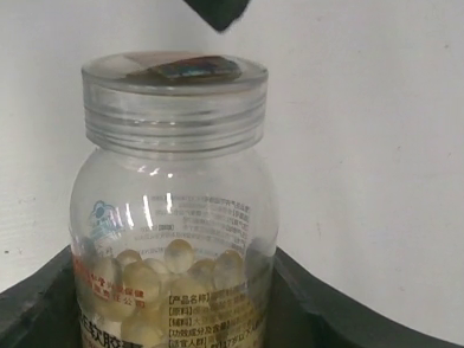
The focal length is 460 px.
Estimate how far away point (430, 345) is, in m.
0.07
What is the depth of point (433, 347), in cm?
6.6
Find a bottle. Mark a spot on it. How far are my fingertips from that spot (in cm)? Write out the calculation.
Where the fingertips would meet: at (174, 249), depth ≈ 14.9 cm
Bottle: at (173, 204), depth ≈ 9.6 cm
Forward = object depth - fingertip depth = 9.6 - 14.9 = -5.3 cm
Right of the fingertips ≈ 0.0 cm
Down from the fingertips ≈ -1.6 cm
Straight-line distance = √(forward² + right² + down²) = √((-5.3)² + 0.0² + (-1.6)²) = 5.5 cm
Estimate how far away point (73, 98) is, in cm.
34.0
